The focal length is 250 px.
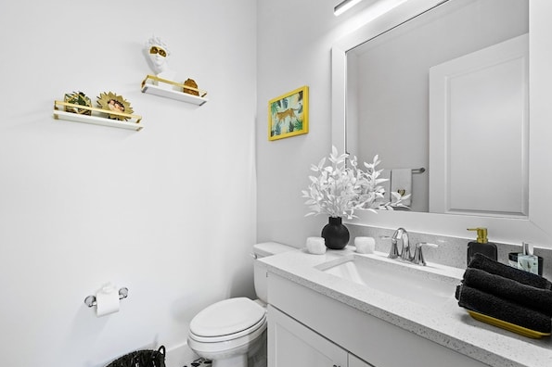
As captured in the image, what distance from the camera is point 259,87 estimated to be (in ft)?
6.81

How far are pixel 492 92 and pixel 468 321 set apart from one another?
832 millimetres

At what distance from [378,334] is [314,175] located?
1.01 m

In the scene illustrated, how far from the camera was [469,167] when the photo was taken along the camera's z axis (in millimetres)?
1011

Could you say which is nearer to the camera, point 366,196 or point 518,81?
point 518,81

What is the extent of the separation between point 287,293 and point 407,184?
29.1 inches

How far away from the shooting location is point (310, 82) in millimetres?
1632

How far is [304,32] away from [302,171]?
0.91 m

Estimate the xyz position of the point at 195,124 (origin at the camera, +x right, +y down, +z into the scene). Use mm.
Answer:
(-570, -412, 1784)

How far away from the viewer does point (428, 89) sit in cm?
113

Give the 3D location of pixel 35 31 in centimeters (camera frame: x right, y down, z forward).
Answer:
(-121, -77, 128)

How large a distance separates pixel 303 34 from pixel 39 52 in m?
1.47

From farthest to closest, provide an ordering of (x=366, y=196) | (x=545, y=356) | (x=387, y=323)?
1. (x=366, y=196)
2. (x=387, y=323)
3. (x=545, y=356)

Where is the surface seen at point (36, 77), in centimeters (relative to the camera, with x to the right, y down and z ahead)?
(-121, -54, 128)

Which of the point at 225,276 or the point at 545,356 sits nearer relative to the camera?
the point at 545,356

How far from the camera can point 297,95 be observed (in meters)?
1.71

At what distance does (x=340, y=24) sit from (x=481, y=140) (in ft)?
3.19

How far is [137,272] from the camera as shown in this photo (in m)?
1.55

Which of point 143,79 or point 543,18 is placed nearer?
point 543,18

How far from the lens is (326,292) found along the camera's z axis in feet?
2.75

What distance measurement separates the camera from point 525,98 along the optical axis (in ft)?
2.93

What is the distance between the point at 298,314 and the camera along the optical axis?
3.17 feet

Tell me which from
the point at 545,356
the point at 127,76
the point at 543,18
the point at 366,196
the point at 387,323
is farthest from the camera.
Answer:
the point at 127,76
